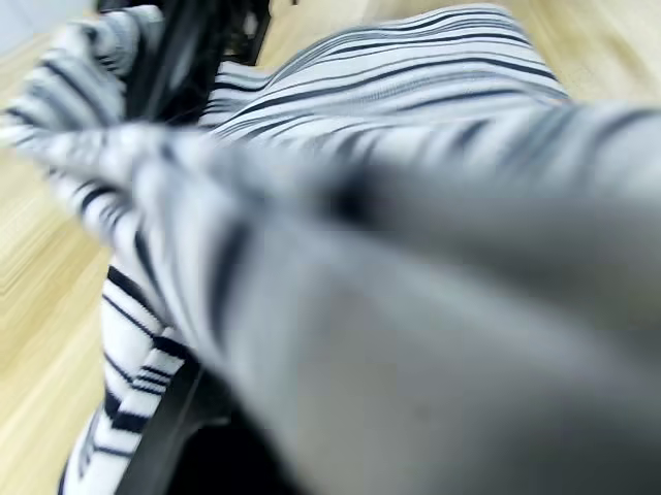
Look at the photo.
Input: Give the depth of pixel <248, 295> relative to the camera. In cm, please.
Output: 7.4 cm from the camera.
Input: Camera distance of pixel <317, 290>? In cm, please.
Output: 7.5 cm.
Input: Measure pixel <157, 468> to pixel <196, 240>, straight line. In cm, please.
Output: Roughly 4.6 cm in a straight line.
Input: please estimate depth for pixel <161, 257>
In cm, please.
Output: The depth is 7.9 cm.
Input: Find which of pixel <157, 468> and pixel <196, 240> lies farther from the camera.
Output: Farther: pixel <196, 240>
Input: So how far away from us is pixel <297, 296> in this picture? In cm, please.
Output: Looks like 7.4 cm.
